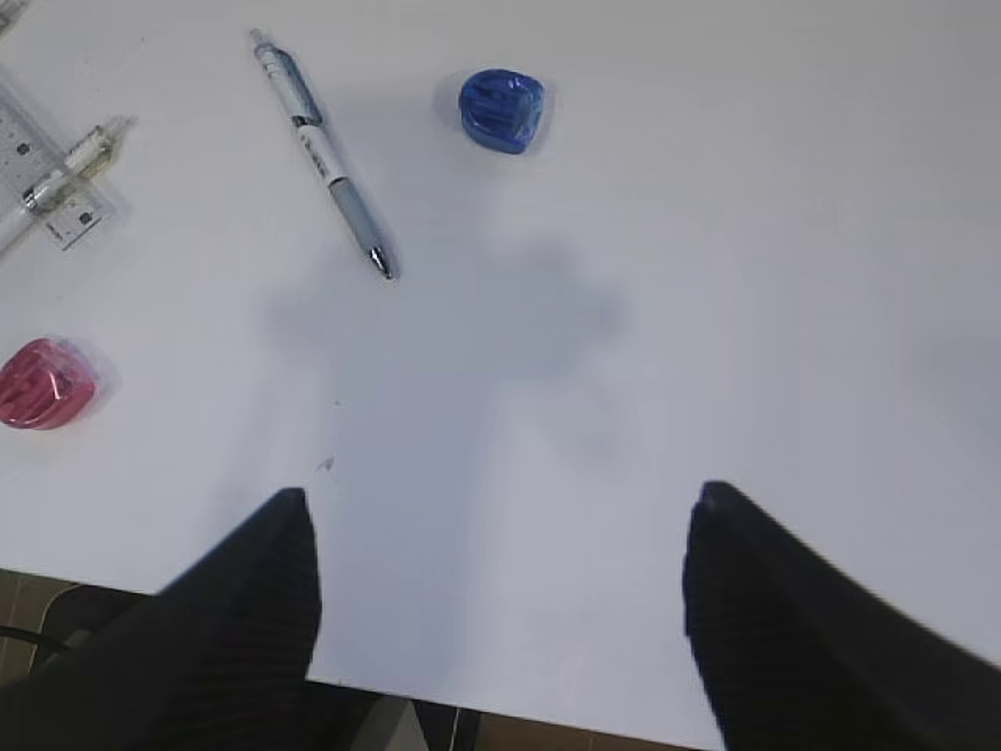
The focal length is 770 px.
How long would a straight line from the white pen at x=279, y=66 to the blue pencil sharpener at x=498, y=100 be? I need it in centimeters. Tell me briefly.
Going straight from the white pen at x=279, y=66 to the blue pencil sharpener at x=498, y=100 covers 11.3cm.
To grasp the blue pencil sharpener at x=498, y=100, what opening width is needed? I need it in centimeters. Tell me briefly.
Side to side, the width of the blue pencil sharpener at x=498, y=100 is about 4.1cm.
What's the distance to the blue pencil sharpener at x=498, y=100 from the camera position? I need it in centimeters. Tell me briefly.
The blue pencil sharpener at x=498, y=100 is at a depth of 38.3cm.
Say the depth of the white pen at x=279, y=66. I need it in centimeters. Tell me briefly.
From the lens, the white pen at x=279, y=66 is about 39.3cm away.
